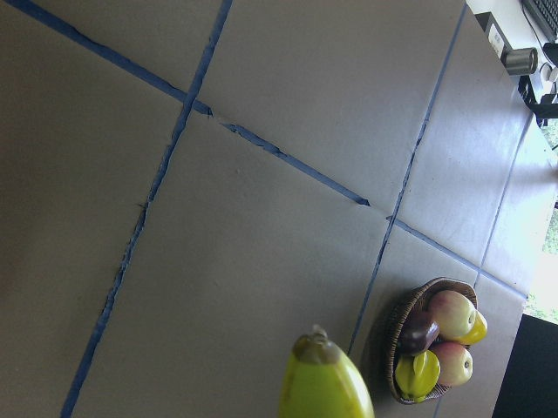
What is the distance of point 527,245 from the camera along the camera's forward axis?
1.109m

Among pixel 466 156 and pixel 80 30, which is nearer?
pixel 80 30

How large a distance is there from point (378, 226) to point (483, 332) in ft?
1.086

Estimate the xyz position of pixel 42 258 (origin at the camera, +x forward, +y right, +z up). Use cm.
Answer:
(32.7, -19.1, -3.8)

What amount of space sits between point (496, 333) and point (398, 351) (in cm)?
56.1

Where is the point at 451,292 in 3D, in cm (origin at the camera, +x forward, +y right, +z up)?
(73.6, 31.2, -14.7)

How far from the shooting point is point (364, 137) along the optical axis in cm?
56.8

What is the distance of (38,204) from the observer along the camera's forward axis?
1.046 ft

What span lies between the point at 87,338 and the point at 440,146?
0.617 m

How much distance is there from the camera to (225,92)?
41.3 cm

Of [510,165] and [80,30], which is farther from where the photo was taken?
[510,165]

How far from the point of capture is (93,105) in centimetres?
33.3

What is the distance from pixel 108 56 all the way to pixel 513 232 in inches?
39.73

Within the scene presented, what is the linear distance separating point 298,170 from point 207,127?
136 millimetres

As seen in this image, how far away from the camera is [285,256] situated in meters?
0.507

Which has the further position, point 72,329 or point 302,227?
point 302,227

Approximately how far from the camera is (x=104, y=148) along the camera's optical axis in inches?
13.54

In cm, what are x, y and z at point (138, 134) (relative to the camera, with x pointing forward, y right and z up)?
(36.1, -12.6, 6.8)

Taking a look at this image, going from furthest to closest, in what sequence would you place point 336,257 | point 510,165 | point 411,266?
point 510,165
point 411,266
point 336,257

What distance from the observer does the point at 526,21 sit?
1078 mm

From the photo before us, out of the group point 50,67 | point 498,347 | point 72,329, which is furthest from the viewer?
point 498,347

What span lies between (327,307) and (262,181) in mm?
223

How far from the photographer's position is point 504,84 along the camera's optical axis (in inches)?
33.22
